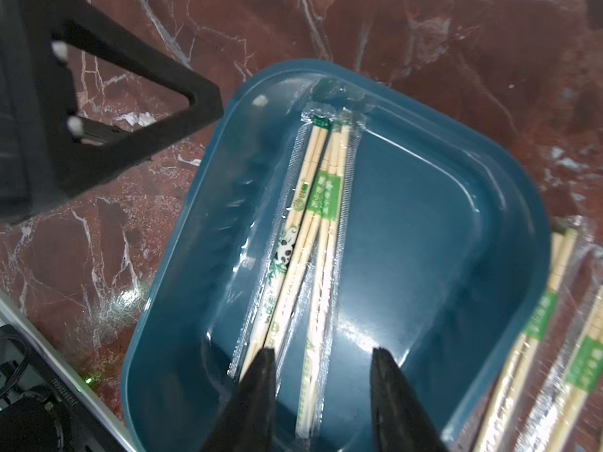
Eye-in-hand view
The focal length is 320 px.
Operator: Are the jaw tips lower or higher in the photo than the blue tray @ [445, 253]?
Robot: In the photo, the jaw tips appear lower than the blue tray @ [445, 253].
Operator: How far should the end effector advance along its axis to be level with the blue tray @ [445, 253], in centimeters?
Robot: 9.3 centimeters or so.
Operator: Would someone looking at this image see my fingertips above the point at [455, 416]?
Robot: Yes.
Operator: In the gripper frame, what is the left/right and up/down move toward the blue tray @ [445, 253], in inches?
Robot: Move 2.9 inches to the right and 1.4 inches down.
